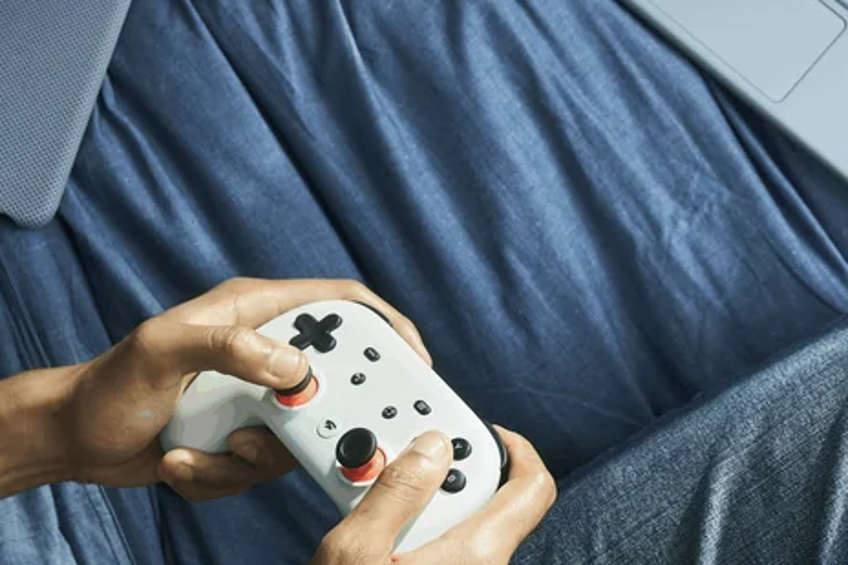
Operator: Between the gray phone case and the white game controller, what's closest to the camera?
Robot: the white game controller
